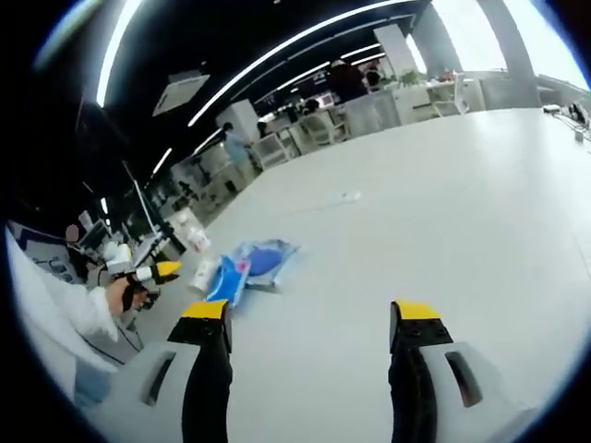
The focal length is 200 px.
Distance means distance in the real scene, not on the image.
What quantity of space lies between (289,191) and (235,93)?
562.3 centimetres

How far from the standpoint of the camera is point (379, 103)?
4.137ft

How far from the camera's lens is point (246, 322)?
0.979 ft

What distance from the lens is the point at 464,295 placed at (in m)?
0.166

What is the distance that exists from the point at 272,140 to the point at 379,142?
8.273 feet

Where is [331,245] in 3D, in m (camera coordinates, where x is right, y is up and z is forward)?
(0.047, -0.059, 0.371)

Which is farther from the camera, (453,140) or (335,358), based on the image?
(453,140)

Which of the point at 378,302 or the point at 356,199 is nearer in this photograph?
the point at 378,302

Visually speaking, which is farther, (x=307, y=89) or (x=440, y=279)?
(x=307, y=89)

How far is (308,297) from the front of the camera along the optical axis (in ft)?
0.962

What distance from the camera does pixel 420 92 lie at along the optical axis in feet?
11.092

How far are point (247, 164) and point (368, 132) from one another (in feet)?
9.438

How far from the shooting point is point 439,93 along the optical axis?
7.487 ft

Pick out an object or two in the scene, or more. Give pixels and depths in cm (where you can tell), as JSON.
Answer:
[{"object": "cup", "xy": [203, 273], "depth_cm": 40.8}, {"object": "blue pack", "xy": [254, 265], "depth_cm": 41.3}, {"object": "white sleeve", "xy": [55, 305]}]

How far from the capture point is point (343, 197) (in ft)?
1.632

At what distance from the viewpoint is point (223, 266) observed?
386 mm

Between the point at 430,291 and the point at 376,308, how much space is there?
7.6 centimetres

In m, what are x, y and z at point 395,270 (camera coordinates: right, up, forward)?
(0.129, -0.081, 0.257)
